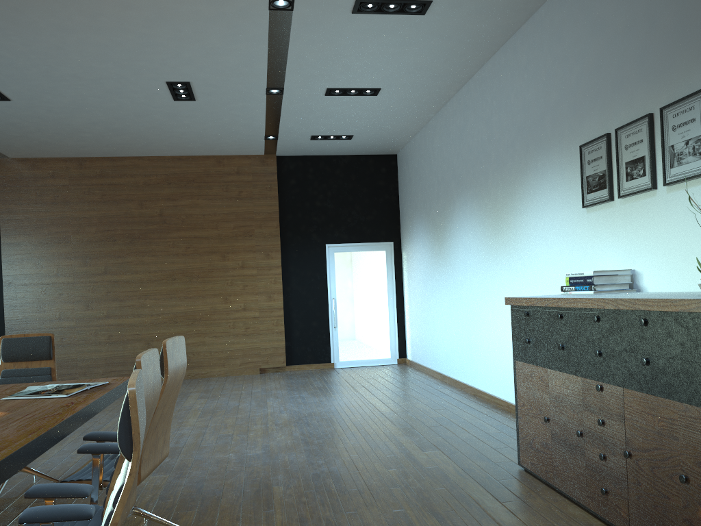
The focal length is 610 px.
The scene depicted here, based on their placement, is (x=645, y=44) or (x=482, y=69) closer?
(x=645, y=44)

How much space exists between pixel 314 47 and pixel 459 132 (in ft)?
7.67

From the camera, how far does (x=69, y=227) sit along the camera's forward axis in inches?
387

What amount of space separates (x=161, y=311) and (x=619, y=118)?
7.83 m

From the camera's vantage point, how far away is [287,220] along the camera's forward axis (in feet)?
34.3

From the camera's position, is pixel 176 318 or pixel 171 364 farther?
pixel 176 318

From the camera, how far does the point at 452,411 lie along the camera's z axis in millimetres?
6433

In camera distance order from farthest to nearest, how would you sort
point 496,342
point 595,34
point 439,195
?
point 439,195, point 496,342, point 595,34

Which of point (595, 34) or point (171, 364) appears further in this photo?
point (595, 34)

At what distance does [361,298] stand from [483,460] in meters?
6.22

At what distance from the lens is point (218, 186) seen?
10.2 meters

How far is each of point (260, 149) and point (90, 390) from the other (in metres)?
6.85

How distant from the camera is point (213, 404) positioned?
298 inches

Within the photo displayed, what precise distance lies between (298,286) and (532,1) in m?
6.33

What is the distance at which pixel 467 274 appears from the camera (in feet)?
24.3

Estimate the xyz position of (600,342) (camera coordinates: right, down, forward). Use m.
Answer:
(1.34, 0.28, 3.25)

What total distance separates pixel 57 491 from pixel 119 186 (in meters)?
8.61

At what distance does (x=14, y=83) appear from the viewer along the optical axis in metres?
6.49

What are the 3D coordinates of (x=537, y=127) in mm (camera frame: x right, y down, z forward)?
(1673, -1458, 5418)

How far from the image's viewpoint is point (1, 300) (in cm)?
976

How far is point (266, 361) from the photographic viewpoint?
10.3 meters

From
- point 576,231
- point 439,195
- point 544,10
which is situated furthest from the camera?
point 439,195

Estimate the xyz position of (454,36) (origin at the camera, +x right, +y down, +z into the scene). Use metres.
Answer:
(0.99, -2.43, 5.80)
